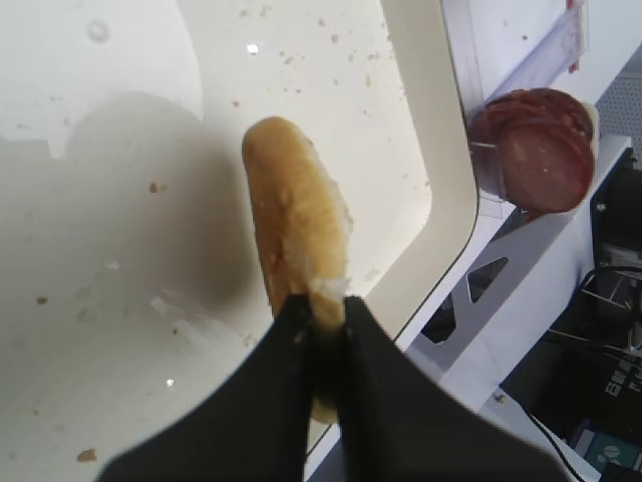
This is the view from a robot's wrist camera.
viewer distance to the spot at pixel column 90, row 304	0.16 m
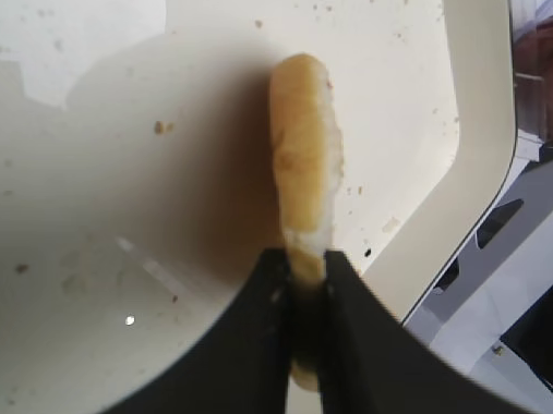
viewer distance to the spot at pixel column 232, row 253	0.18 m
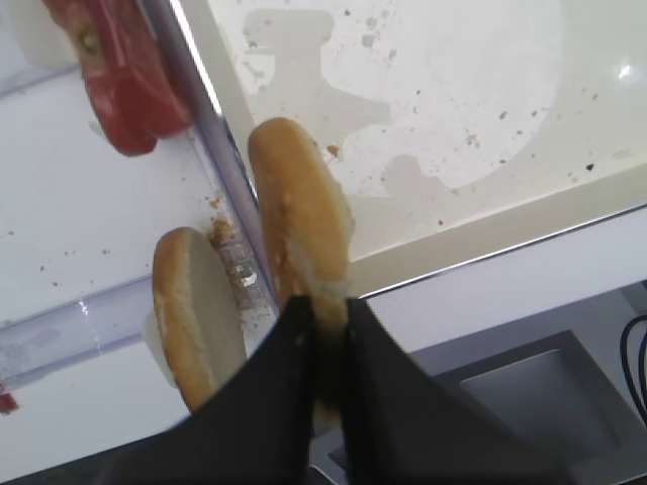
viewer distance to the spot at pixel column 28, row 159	0.24 m
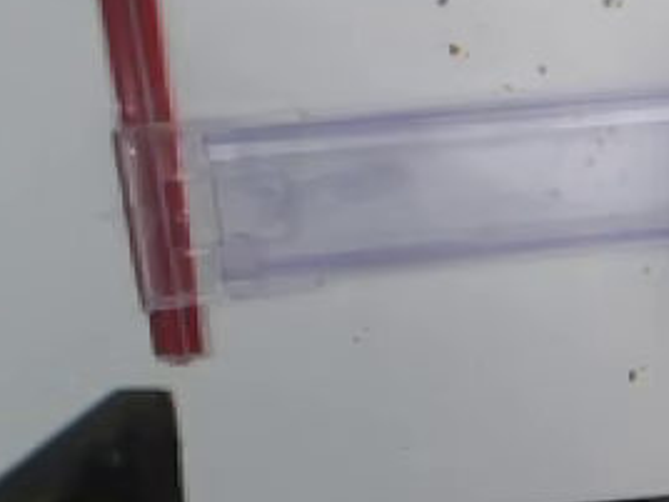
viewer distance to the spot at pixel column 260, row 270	0.26 m
